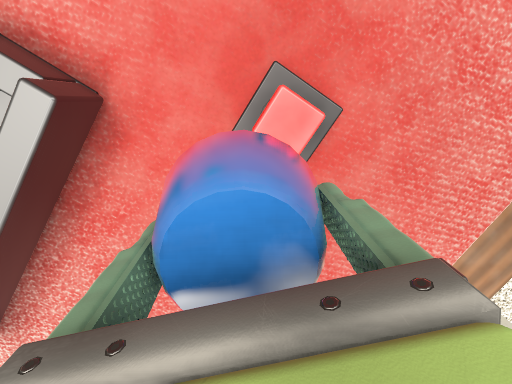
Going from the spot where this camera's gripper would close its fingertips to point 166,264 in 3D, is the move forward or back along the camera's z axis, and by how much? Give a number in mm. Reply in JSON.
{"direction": "back", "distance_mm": 70}

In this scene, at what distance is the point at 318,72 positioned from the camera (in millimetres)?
300

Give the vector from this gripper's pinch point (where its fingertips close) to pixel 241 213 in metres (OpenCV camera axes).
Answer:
(0.002, -0.009, -0.076)

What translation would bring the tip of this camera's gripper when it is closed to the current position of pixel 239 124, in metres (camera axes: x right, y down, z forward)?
(-0.011, -0.089, 0.123)

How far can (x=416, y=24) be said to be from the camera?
0.949ft

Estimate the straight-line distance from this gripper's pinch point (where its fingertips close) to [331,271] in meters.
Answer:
0.232

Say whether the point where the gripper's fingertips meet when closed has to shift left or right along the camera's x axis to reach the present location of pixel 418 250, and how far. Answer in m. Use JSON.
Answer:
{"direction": "right", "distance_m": 0.060}

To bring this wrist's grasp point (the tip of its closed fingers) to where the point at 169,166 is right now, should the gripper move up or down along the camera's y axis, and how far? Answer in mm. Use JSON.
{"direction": "up", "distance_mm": 46}

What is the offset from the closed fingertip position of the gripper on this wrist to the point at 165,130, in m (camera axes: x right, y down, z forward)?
(-0.091, -0.084, 0.128)

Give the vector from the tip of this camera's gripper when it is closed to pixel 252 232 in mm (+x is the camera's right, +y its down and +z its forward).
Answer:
(6, -1, -73)

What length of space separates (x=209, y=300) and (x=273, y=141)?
0.084 m

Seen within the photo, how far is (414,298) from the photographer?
61 mm

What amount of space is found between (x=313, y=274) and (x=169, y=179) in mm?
83

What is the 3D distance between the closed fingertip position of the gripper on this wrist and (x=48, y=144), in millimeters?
187

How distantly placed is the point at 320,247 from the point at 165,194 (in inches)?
2.85

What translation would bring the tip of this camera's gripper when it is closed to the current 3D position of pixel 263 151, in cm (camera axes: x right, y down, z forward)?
(1.1, -3.6, -5.0)

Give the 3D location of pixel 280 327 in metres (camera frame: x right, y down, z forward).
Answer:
(0.005, 0.029, 0.062)

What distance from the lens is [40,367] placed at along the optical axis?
2.60 inches

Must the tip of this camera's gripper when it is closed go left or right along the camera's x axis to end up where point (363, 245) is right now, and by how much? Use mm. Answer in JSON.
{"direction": "right", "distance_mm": 47}

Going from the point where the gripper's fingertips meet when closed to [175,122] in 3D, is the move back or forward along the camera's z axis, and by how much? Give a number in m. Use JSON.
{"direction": "forward", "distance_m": 0.125}
